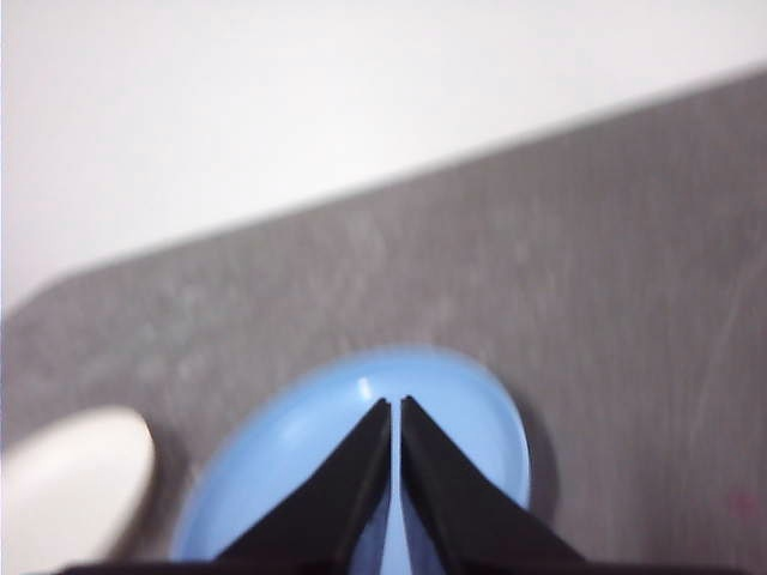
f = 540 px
Swinging the camera right or left would put the white plate at (76, 478) closer to the centre of view. Which is it?
left
A crop window starts centred on the image; to move it farther from the white plate at (76, 478), should it slide left or right?
right
